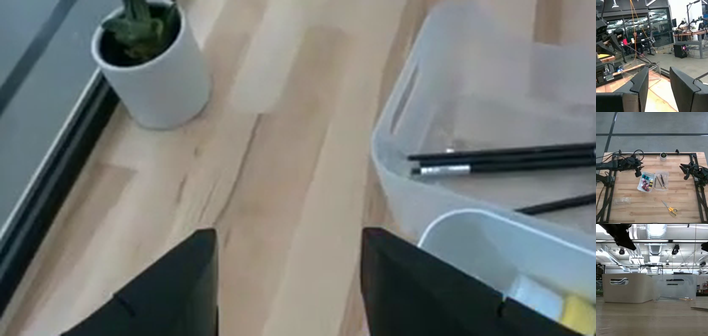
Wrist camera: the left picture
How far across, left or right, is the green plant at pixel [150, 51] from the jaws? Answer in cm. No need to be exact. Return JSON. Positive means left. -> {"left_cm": 8}
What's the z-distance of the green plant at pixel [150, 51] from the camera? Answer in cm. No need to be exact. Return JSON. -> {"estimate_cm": 40}
